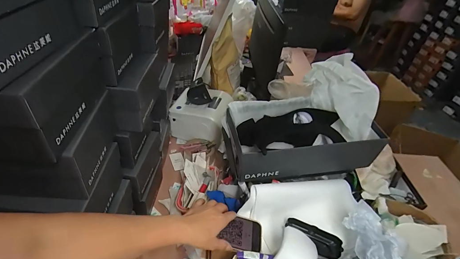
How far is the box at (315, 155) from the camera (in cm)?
59.9
